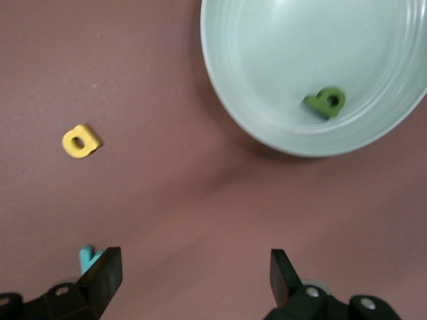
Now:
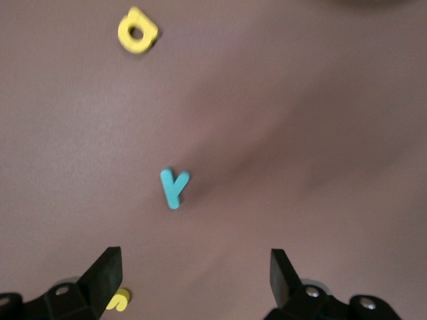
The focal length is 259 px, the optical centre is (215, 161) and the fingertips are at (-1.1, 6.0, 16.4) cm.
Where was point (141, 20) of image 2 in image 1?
[84, 134]
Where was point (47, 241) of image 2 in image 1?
out of view
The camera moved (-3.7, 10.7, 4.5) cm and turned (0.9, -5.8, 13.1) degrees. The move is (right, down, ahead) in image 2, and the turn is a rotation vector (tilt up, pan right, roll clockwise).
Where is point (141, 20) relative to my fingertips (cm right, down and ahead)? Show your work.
Same point in image 1: (84, 134)
Lens distortion: small
Without the rotation = (84, 134) rotated by (-0.9, 5.8, -13.1) degrees = (113, 165)
Parallax in y = 165 − 20 = 145 px
Pixels from centre = 165 − 161 = 4 px
Depth = (focal length × move down − pixels from centre × move ahead) / parallax = (259 × 10.7 − 4 × 4.5) / 145 = (2771.3 − 18) / 145 = 2753.3 / 145 = 19.0 cm
Right of the camera = (x − centre x) × depth / focal length = (141 − 215) × 19.0 / 259 = -5.4 cm
Down from the camera = (y − centre y) × depth / focal length = (20 − 161) × 19.0 / 259 = -10.3 cm
Offset = (right, down, depth) − fingertips = (-5.4, -10.3, 19.0) − (-1.1, 6.0, 16.4) = (-4.3, -16.3, 2.6) cm
Would closing now pinch that exact spot? no
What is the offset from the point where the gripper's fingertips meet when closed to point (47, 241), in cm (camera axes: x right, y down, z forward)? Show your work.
Same point in image 1: out of view, so can't triangulate
Depth ≈ 23.3 cm
Right of the camera ≈ -15.3 cm
Down from the camera ≈ 7.4 cm
Offset = (right, down, depth) − fingertips = (-15.3, 7.4, 23.3) − (-1.1, 6.0, 16.4) = (-14.2, 1.4, 6.9) cm
Would closing now pinch that exact spot? no
